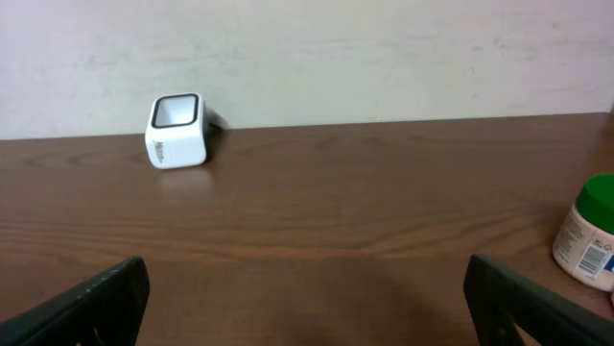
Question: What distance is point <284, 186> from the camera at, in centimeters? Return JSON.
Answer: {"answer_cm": 43.5}

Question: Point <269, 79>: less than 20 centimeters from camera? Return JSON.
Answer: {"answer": false}

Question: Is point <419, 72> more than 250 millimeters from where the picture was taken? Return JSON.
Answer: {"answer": true}

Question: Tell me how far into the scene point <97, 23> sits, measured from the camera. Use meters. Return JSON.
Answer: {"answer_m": 0.536}

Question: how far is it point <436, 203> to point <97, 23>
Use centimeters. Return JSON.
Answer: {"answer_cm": 61.9}

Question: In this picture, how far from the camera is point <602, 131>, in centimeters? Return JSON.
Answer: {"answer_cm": 51.3}

